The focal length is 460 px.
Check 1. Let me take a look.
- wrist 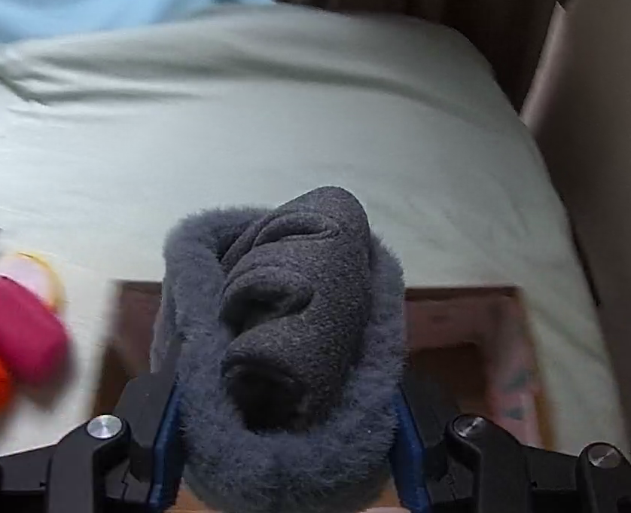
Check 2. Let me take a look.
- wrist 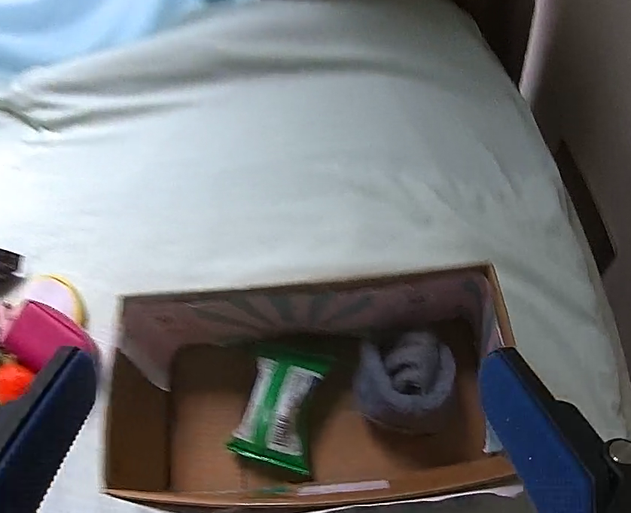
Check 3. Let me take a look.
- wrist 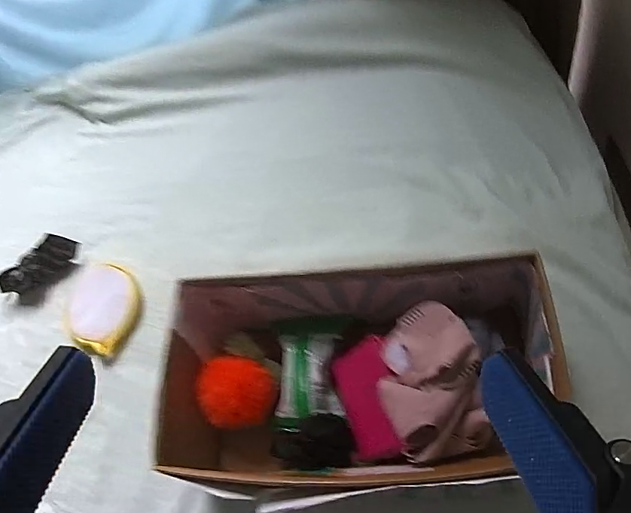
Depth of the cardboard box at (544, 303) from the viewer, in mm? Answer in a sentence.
It's 322 mm away.
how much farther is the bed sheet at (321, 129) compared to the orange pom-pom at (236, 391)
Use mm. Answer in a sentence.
It's 214 mm deeper.
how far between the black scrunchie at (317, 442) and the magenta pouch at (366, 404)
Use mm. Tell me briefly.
About 50 mm.
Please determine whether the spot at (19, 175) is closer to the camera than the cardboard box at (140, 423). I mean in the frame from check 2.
No.
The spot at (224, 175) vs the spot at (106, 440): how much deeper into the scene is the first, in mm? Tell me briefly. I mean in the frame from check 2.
Close to 245 mm.
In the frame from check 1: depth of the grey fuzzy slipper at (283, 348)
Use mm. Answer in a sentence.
I'd say 99 mm.
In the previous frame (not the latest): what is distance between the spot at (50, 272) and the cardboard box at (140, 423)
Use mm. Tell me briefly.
Roughly 275 mm.
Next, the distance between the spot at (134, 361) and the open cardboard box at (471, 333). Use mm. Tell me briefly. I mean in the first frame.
286 mm or so.
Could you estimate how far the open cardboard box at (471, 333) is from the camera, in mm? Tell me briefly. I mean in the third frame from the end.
Maybe 394 mm.
